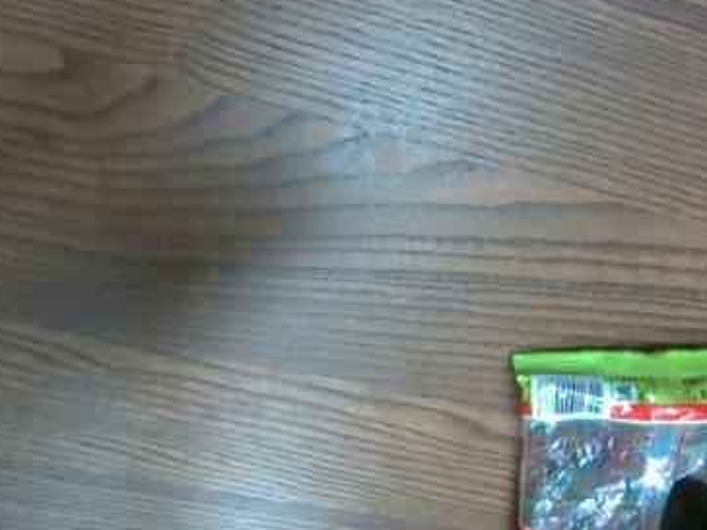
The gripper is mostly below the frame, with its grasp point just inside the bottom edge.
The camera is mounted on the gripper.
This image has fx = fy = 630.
Q: In this image, is the green packet less than 50 cm from the tips of the fingers? Return JSON.
A: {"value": true}
